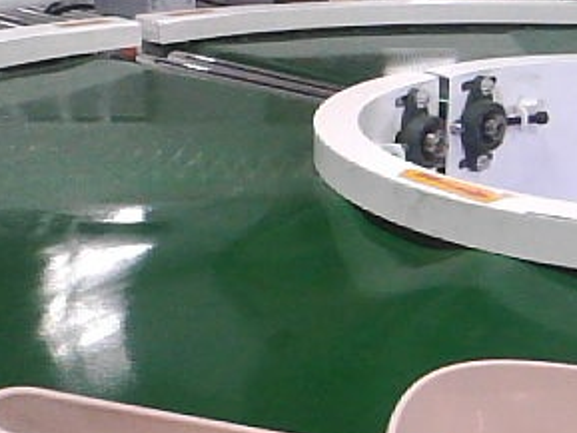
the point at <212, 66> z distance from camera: 50.5 inches
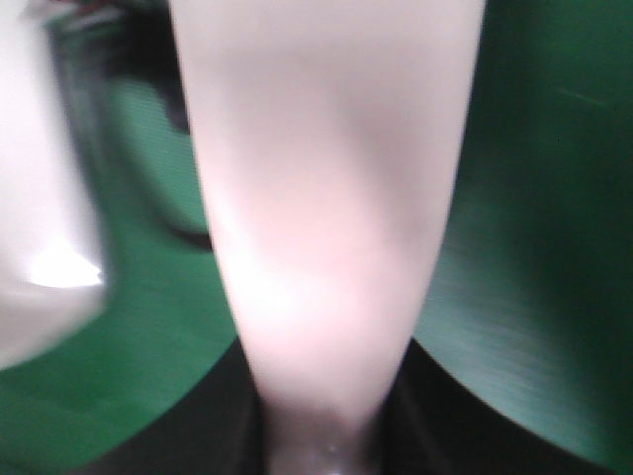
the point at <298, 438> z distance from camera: 2.6 inches
